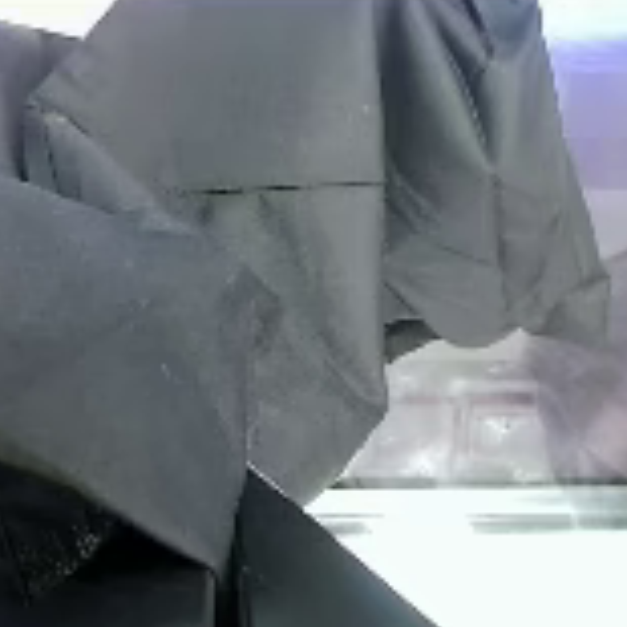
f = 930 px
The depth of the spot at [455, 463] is 394 mm.
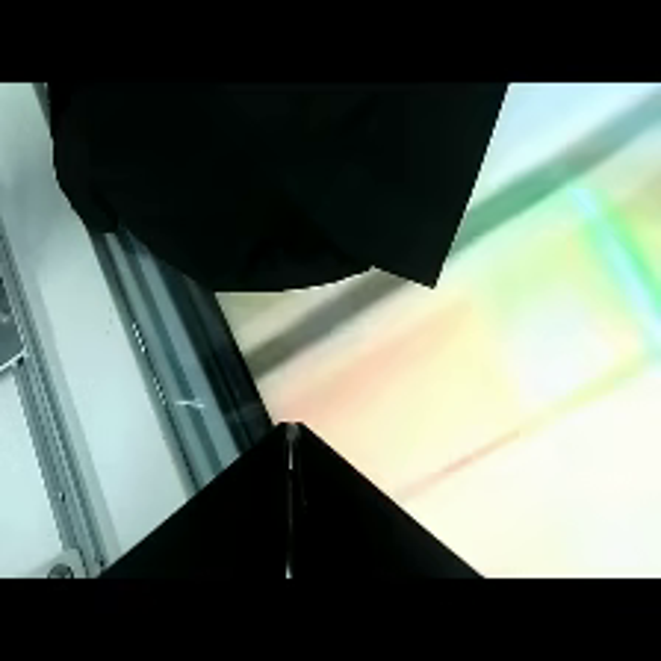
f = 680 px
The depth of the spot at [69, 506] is 501 mm.
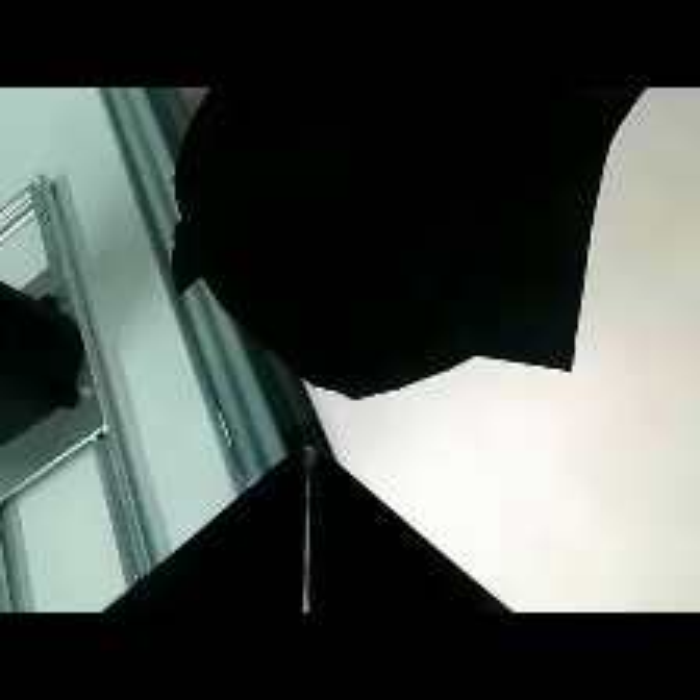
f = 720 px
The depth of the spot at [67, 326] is 606 mm.
